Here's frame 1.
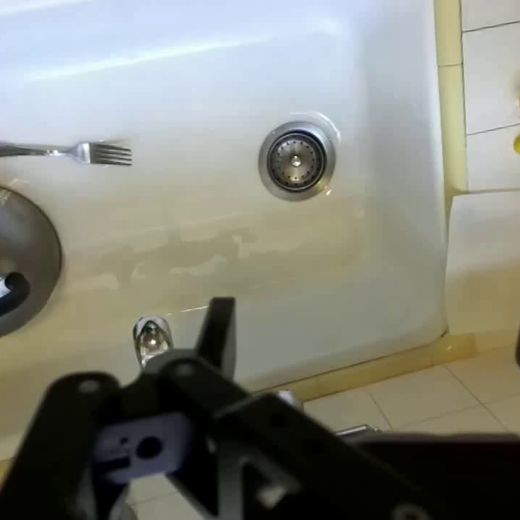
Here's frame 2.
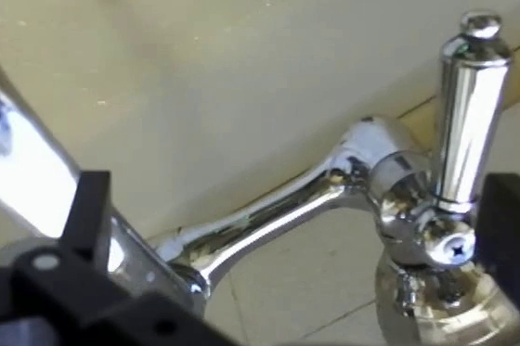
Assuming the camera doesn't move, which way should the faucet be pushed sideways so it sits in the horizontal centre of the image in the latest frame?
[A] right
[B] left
[B] left
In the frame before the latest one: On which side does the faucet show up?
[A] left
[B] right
[A] left
